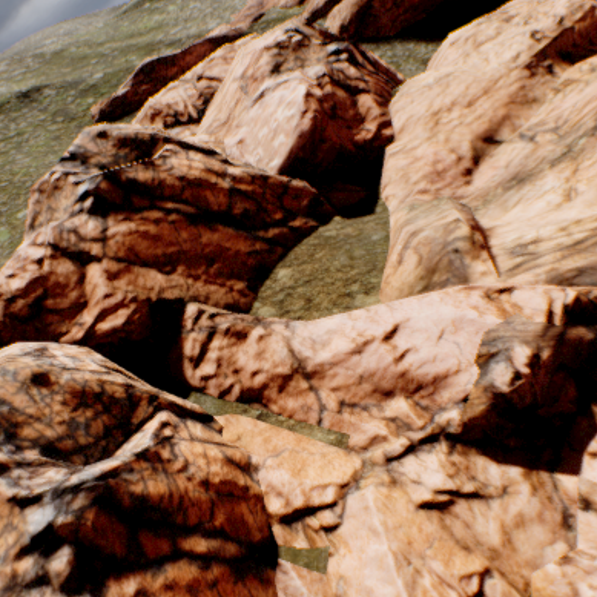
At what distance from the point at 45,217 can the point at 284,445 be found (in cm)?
1565

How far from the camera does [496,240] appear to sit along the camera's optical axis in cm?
2009

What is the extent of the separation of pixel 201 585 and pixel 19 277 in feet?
48.7

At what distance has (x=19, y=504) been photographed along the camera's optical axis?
931 cm

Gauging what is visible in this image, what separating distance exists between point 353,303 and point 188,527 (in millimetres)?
11756

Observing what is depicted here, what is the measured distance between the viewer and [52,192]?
22254 millimetres

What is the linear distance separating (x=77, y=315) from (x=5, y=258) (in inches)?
547

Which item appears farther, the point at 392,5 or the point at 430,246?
the point at 392,5

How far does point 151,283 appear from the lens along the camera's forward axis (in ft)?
64.6

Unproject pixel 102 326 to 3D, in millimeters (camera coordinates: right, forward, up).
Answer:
(-7671, 18268, -1102)

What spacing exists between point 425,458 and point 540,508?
2.89 meters

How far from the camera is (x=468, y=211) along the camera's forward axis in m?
21.1

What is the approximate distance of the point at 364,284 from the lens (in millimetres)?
21192

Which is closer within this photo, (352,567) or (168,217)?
(352,567)

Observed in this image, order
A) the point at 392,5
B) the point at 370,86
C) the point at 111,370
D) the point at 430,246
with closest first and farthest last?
the point at 111,370 → the point at 430,246 → the point at 370,86 → the point at 392,5

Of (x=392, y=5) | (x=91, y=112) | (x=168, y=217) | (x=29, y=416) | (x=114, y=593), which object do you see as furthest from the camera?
(x=91, y=112)

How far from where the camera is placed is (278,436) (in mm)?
15917

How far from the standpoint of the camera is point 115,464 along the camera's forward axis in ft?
36.1

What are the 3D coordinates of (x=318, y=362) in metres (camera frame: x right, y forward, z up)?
(0.62, 17.12, -2.32)

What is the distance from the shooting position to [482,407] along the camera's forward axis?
1399 centimetres

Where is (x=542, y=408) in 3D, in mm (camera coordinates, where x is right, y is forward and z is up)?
(6505, 14157, -3115)

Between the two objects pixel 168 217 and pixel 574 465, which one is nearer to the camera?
pixel 574 465

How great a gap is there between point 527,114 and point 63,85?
1825 inches
